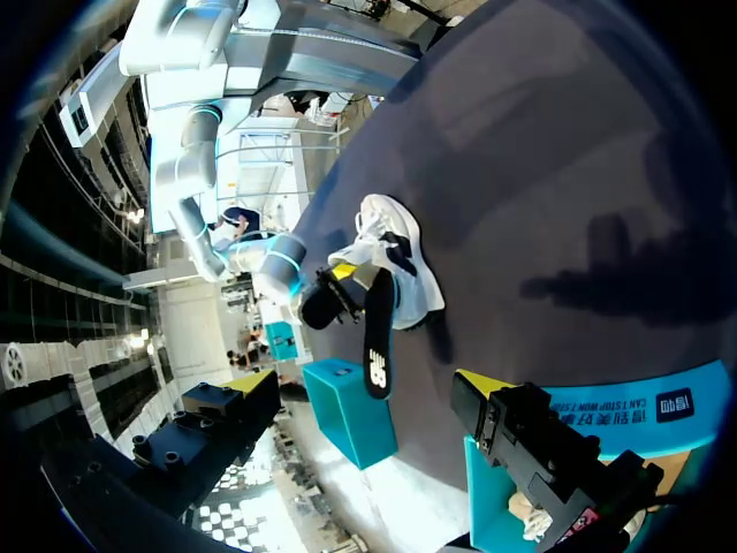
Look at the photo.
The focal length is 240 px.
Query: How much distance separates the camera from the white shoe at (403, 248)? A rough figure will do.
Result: The camera is separated from the white shoe at (403, 248) by 42 centimeters.
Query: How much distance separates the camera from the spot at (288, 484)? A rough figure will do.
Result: The camera is separated from the spot at (288, 484) by 557 centimeters.
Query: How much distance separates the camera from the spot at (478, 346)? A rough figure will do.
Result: The camera is separated from the spot at (478, 346) by 37 centimeters.
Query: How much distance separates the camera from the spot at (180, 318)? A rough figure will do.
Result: The camera is separated from the spot at (180, 318) by 513 centimeters.
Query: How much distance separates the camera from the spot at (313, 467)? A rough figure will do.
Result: The camera is separated from the spot at (313, 467) by 578 centimeters.
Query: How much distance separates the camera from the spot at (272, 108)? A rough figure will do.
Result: The camera is separated from the spot at (272, 108) by 238 centimeters.
